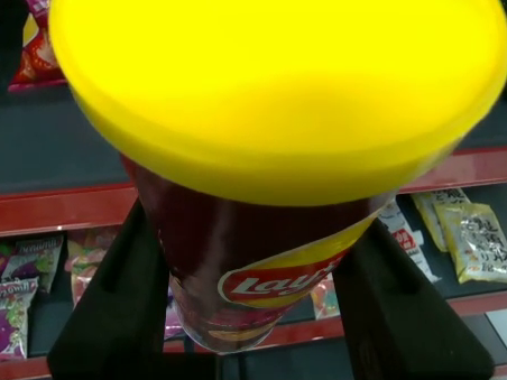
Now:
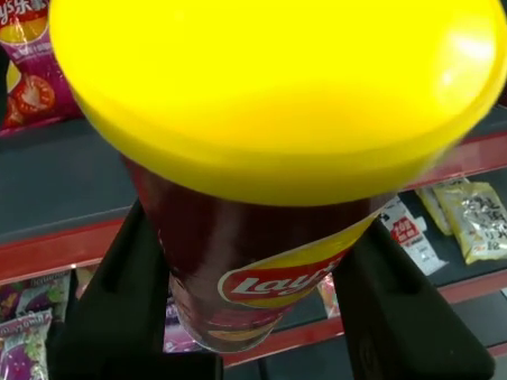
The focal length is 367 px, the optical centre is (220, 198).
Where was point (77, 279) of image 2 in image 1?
[68, 251]
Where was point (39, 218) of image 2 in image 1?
[41, 173]
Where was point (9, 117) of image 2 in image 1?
[21, 71]
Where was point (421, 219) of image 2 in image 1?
[419, 232]
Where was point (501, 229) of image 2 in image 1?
[497, 252]
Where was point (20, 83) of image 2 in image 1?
[37, 37]
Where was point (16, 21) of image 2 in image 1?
out of view
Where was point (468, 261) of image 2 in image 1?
[461, 280]
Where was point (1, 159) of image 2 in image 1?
[8, 113]
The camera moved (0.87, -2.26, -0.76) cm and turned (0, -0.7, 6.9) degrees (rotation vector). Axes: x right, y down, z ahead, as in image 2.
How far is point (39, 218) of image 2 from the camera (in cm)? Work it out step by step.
Match in image 1: (41, 173)
Lens distortion: small
Without the rotation = (41, 173) rotated by (0, 0.7, -6.9) degrees = (45, 194)
Shift in y = 194 − 218 = -24 px
Pixels from centre = 194 − 198 = -4 px
Depth = (focal length × move down − pixels from centre × move ahead) / shift = (367 × (-2.26) − (-4) × (-0.76)) / (-24) = (-829.42 − 3.04) / (-24) = -832.46 / (-24) = 34.7 cm
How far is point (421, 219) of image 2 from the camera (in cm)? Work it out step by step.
Match in image 1: (419, 232)
Lens distortion: small
Without the rotation = (419, 232) rotated by (0, 0.7, -6.9) degrees = (428, 208)
Shift in y = 208 − 219 = -11 px
Pixels from centre = 208 − 198 = 10 px
Depth = (focal length × move down − pixels from centre × move ahead) / shift = (367 × (-2.26) − 10 × (-0.76)) / (-11) = (-829.42 − (-7.6)) / (-11) = -821.82 / (-11) = 74.7 cm
